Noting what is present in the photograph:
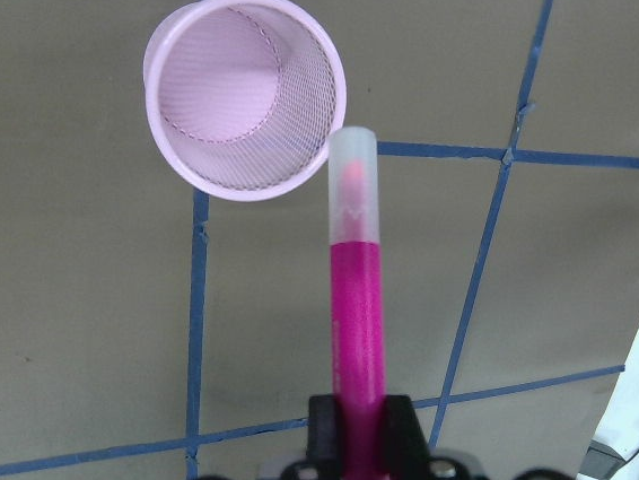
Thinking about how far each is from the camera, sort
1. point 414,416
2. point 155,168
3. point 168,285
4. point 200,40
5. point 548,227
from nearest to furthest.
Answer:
point 414,416, point 200,40, point 155,168, point 168,285, point 548,227

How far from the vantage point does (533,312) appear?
0.505m

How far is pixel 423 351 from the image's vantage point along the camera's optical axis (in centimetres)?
47.6

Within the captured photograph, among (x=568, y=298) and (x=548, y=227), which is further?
(x=568, y=298)

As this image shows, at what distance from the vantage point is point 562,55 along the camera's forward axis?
1.298ft

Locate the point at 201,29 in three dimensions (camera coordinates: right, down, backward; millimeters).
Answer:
(-67, -119, -298)

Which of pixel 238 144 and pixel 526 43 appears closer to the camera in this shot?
pixel 238 144

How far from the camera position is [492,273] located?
46.5 centimetres

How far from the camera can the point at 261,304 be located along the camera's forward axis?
39.4 cm

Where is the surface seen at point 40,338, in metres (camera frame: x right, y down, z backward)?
(-0.184, 0.065, -0.345)

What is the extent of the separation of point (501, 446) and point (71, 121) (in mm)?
534

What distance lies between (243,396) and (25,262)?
193 millimetres

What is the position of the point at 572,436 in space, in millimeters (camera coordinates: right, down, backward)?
(301, 234, -623)

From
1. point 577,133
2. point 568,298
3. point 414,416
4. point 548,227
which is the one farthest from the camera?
point 568,298

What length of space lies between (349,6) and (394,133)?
0.300 ft

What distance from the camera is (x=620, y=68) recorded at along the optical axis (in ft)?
1.375

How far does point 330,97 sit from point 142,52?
12.1 centimetres

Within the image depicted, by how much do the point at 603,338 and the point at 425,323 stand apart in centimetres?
23.6

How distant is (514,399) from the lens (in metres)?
0.551

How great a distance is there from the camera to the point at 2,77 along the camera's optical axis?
27.9 cm

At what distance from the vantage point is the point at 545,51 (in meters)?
0.389

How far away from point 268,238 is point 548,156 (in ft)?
0.793

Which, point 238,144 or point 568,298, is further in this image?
point 568,298
